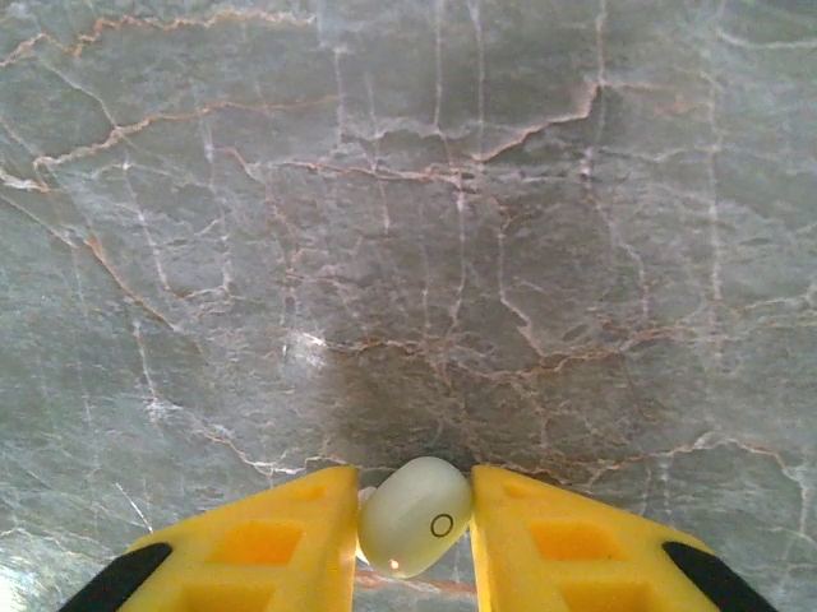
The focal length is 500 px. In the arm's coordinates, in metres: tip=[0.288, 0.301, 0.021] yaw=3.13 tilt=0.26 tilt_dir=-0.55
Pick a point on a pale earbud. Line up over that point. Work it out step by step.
Pale earbud: at (412, 519)
Where the gripper would land: (415, 489)
Error right in the image ≈ 0.002 m
Error up in the image ≈ 0.001 m
Image right, in the arm's axes = (cos(yaw), sin(yaw)) = (cos(3.13), sin(3.13)) = (-1.000, 0.012)
Image up, in the arm's axes = (-sin(yaw), cos(yaw)) = (-0.012, -1.000)
Move = error right × image right + error up × image up = 0.002 × (-1.000, 0.012) + 0.001 × (-0.012, -1.000) = (-0.002, -0.001) m
Goal = tip + move = (0.288, 0.301) + (-0.002, -0.001) = (0.286, 0.300) m
Length of the move = √((-0.002)² + (-0.001)²) = 0.002 m
Lined up to begin with (within 0.02 m)? 0.002 < 0.02, so yes
